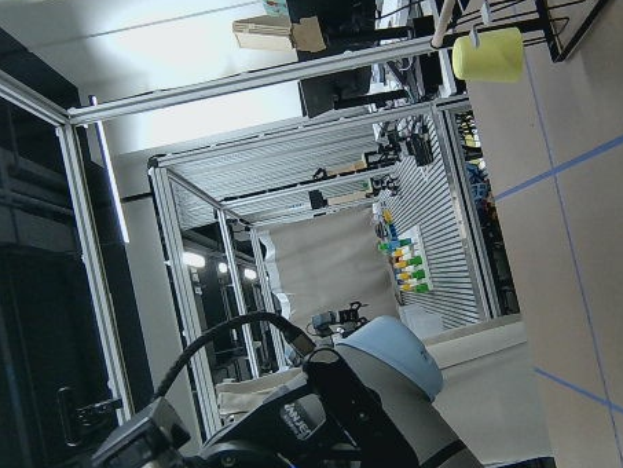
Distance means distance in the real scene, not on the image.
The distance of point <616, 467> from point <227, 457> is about 93.6 centimeters.
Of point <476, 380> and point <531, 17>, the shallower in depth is point <531, 17>.
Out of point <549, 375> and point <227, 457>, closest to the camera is point <227, 457>.
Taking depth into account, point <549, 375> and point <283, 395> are 108.3 centimeters apart.
